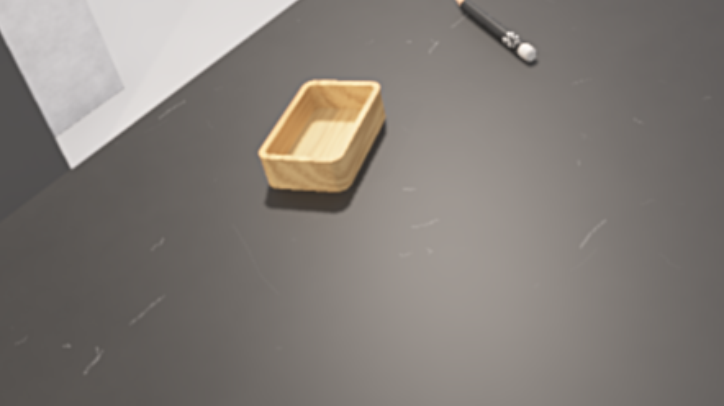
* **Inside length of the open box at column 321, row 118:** 6.8 cm
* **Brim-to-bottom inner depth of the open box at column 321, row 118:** 1.7 cm
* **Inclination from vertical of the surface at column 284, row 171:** 0°
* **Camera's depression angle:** 38°
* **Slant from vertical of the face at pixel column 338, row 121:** 90°
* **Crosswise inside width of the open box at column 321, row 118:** 4.2 cm
